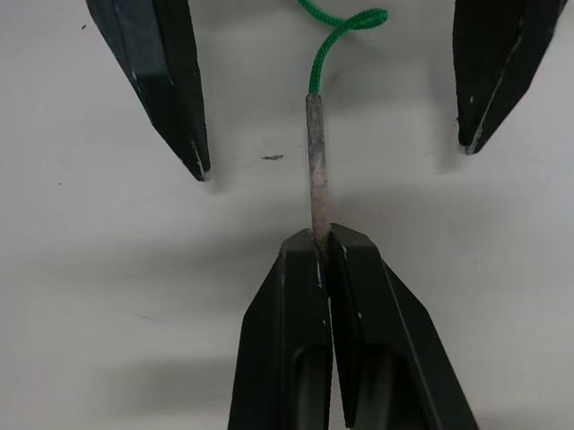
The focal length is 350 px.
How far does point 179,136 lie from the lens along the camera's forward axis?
0.272 ft

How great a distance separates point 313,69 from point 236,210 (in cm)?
4.7

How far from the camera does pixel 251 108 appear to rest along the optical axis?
0.347 ft

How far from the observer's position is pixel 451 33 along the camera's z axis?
0.105 m

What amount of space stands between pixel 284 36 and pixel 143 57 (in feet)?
0.169

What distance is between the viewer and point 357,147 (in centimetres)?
10.4

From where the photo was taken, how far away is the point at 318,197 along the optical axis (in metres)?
0.099

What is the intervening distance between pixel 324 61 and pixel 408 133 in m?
0.033

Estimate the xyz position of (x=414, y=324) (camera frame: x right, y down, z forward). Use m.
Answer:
(0.023, 0.021, 0.064)

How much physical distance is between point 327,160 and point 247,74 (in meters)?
0.036

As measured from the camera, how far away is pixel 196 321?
104 millimetres

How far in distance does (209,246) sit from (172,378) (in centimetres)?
4.1

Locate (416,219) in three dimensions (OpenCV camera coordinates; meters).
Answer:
(0.038, 0.002, 0.104)

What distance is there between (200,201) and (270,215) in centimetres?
2.2

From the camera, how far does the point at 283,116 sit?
0.106 m

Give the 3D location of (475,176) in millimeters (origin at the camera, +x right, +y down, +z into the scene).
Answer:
(57, -11, 106)

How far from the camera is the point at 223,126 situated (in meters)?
0.106

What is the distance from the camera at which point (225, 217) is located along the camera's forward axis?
106 millimetres
